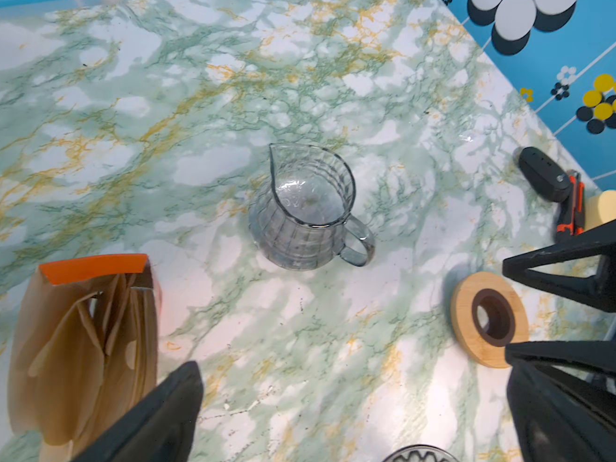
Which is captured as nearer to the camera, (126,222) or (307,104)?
(126,222)

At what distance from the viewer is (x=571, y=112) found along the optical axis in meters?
0.52

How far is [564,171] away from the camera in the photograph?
447mm

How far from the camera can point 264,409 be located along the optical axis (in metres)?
0.31

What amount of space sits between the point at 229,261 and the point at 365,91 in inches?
11.81

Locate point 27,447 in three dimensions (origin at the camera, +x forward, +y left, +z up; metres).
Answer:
(0.277, 0.198, -0.143)

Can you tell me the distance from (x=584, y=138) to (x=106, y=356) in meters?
0.75

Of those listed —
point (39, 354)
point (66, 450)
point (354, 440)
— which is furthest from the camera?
point (354, 440)

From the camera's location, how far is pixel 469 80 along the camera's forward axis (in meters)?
0.51

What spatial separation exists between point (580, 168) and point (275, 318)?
585mm

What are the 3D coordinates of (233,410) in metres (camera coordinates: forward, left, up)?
(0.303, 0.061, -0.145)

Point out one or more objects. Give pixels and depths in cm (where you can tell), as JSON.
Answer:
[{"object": "wooden ring", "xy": [488, 320]}, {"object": "orange-tagged packet", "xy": [88, 349], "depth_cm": 21.7}]

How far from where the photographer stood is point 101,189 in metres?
0.34

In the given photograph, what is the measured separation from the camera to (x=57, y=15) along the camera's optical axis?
38.6 centimetres

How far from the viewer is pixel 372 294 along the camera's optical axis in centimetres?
35.8

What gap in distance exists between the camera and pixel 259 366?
317 mm

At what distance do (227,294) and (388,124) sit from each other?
303 millimetres
